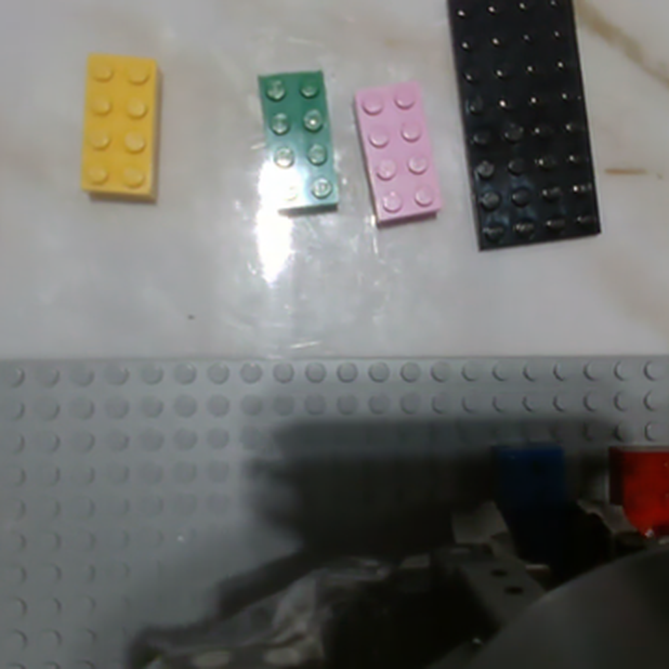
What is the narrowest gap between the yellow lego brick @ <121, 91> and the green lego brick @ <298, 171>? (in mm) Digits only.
23
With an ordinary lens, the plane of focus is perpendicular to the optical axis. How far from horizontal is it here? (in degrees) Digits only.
3
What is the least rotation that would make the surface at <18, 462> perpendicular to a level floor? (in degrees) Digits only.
90
